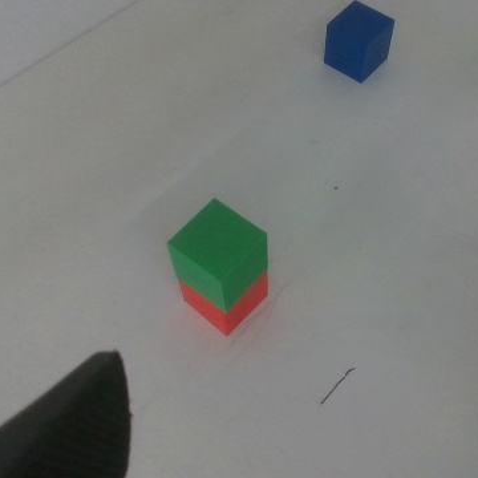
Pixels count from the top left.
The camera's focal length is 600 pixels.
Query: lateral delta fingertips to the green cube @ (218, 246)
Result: 2.2 in left
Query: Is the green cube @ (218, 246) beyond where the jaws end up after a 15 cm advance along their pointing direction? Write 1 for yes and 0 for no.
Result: 1
